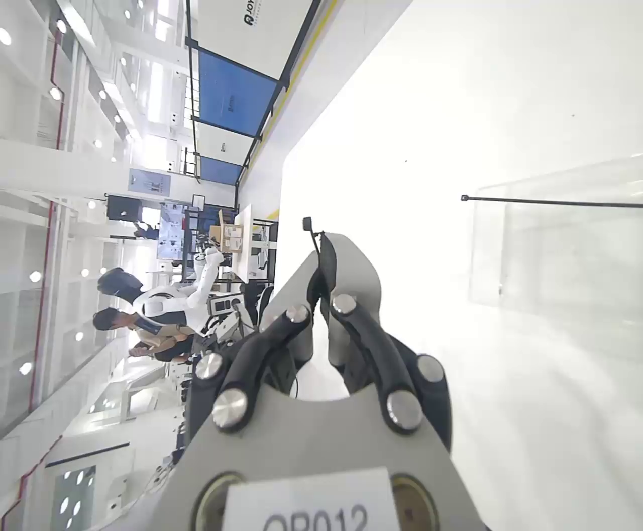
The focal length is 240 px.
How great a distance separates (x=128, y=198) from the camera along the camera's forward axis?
13.809 ft

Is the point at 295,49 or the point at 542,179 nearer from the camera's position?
the point at 542,179

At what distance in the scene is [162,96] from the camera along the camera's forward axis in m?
4.430

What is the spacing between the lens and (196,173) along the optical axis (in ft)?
14.872

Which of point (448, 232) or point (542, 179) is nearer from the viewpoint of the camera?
point (542, 179)

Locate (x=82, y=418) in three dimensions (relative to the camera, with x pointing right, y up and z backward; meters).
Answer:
(-4.368, -2.927, -3.925)

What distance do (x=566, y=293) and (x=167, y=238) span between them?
5146 millimetres

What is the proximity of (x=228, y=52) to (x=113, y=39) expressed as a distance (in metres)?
3.364

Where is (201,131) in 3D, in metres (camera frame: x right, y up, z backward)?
(-1.979, 1.972, -3.566)

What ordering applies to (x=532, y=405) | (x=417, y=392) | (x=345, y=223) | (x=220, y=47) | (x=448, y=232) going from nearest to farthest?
(x=417, y=392) < (x=532, y=405) < (x=448, y=232) < (x=345, y=223) < (x=220, y=47)

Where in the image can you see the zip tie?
(306,221)

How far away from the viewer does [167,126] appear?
15.201ft

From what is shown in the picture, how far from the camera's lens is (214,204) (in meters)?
4.822

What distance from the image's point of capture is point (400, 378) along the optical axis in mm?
64

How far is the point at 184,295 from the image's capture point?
1664 millimetres

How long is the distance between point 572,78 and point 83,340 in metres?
6.923

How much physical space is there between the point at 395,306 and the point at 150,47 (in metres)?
6.134

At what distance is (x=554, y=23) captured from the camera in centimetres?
17.5
